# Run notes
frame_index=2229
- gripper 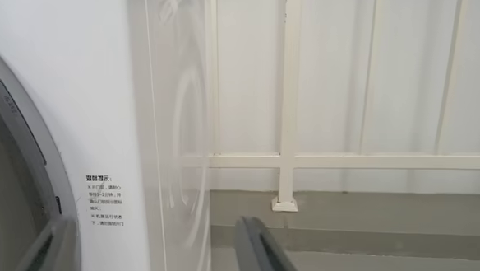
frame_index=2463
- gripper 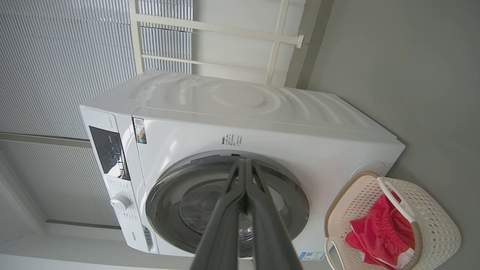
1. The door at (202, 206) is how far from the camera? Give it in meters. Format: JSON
{"answer_m": 0.626}
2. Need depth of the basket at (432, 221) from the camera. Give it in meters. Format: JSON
{"answer_m": 0.342}
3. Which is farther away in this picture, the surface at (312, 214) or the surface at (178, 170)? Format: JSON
{"answer": "surface at (312, 214)"}
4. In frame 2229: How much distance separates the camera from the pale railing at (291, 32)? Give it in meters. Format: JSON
{"answer_m": 1.242}
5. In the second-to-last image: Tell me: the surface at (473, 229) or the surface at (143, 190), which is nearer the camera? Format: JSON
{"answer": "surface at (143, 190)"}
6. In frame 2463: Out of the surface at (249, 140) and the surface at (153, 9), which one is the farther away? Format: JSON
{"answer": "surface at (153, 9)"}
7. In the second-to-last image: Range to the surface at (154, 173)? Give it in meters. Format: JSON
{"answer_m": 0.362}
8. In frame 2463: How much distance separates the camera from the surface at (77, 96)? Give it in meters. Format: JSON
{"answer_m": 1.472}
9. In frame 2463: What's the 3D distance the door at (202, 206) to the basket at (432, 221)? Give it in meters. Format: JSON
{"answer_m": 0.581}
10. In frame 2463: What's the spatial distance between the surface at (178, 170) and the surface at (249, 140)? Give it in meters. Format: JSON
{"answer_m": 0.194}
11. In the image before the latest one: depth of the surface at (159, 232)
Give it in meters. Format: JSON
{"answer_m": 0.381}
